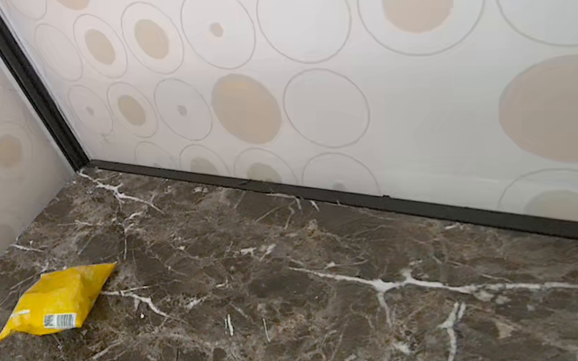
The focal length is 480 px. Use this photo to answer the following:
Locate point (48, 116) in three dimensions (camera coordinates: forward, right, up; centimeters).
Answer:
(84.1, -46.0, 11.7)

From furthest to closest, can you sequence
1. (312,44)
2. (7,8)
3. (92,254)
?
(7,8)
(92,254)
(312,44)

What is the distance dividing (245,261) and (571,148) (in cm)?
32.6

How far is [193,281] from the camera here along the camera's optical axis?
58.4cm

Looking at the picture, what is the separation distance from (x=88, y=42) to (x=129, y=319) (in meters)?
0.402

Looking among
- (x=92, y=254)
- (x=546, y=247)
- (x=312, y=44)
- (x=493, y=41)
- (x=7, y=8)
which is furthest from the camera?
(x=7, y=8)

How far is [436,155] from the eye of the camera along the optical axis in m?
0.581

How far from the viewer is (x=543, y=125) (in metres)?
0.515

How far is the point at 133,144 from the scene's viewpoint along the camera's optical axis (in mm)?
818

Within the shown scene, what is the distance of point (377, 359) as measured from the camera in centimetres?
46.7

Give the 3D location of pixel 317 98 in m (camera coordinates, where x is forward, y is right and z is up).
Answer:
(0.595, 0.026, 0.089)

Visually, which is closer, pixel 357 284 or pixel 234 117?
pixel 357 284

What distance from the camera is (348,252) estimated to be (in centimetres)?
56.3

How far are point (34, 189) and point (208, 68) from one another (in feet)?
1.544

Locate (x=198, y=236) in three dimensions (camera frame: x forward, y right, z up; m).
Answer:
(0.643, -0.126, -0.071)

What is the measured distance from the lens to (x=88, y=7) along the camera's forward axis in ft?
2.117

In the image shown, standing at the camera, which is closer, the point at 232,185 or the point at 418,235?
the point at 418,235

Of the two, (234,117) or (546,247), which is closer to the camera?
(546,247)

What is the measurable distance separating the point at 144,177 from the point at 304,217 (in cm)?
30.8

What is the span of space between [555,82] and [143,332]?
46.1cm

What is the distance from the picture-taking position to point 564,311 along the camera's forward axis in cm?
46.9

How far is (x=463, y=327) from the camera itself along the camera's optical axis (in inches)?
18.69

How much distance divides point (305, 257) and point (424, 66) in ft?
0.723
